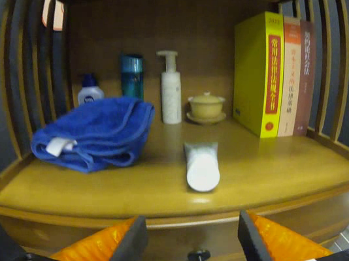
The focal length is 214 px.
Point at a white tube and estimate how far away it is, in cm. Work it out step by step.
Position in the image: (202, 165)
Opposite edges: (186, 168), (218, 166)
Apparent span = √((218 - 186)² + (168 - 166)²) = 32 px
Real span ≈ 3.9 cm
Distance = focal length × real span / apparent span = 214 × 3.9 / 32 = 26.1 cm
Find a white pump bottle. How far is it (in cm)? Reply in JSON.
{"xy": [170, 87], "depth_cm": 46.7}
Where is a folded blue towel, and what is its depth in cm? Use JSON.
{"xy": [95, 133], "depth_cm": 27.9}
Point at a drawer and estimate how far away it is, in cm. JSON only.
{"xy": [186, 247], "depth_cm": 20.6}
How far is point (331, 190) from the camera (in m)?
0.23
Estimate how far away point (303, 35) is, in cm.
33.8
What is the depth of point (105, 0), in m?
0.39
